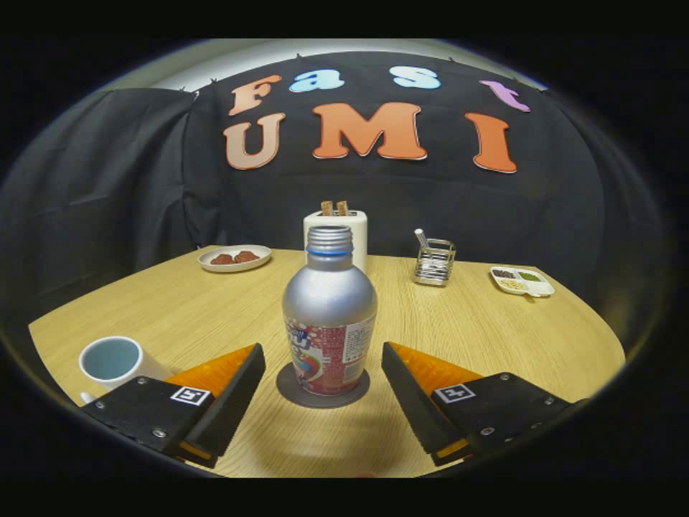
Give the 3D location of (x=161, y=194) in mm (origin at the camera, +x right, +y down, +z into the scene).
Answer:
(-818, -345, 767)

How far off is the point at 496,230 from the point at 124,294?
3.580ft

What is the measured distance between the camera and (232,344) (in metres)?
0.27

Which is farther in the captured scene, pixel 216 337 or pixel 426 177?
pixel 426 177

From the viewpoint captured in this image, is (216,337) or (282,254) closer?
(216,337)

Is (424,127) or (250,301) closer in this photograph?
(250,301)

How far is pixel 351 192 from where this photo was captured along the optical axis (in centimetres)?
72.8

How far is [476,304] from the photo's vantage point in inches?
15.04

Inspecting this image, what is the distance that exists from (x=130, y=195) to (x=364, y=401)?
3.817ft

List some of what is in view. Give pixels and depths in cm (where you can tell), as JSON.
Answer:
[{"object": "white cup", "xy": [113, 362]}, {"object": "white plate", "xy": [235, 258], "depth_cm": 62.1}, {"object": "white toaster", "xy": [360, 235], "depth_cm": 45.9}, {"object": "divided white dish", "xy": [522, 281]}, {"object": "wire holder", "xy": [434, 261]}, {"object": "dark round coaster", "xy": [321, 401], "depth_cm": 18.0}]

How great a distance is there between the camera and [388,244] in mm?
750

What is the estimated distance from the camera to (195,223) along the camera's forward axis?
86.7 cm

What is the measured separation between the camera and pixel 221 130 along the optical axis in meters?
0.77

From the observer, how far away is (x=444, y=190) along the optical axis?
64.6cm

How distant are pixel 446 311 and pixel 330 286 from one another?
0.29 meters

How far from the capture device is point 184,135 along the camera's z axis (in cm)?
75.4

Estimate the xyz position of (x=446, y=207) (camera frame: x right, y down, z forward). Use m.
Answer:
(0.326, -0.184, 0.662)

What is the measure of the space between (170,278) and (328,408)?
570 mm
